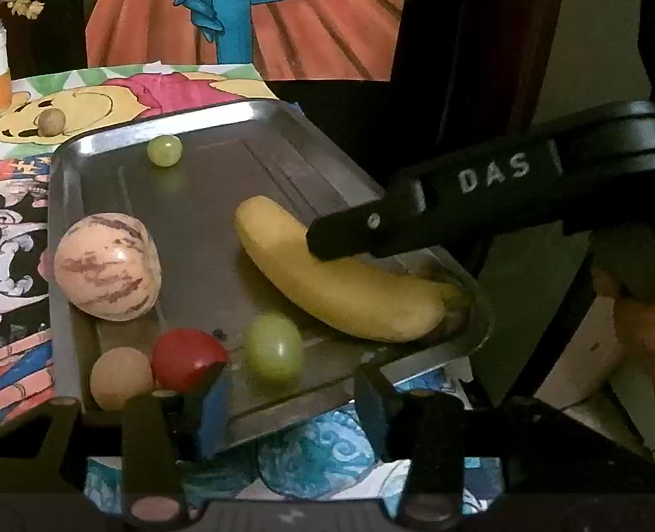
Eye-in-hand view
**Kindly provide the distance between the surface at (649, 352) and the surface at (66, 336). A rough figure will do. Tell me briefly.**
Looks like 24 centimeters.

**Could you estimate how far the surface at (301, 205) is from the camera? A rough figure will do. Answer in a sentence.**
It's 30 centimeters away.

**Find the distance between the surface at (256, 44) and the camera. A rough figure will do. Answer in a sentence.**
I'd estimate 78 centimeters.

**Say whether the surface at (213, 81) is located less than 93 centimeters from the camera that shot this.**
Yes

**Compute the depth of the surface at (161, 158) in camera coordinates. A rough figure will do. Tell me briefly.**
Approximately 32 centimeters.

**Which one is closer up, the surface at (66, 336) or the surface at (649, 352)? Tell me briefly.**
the surface at (649, 352)

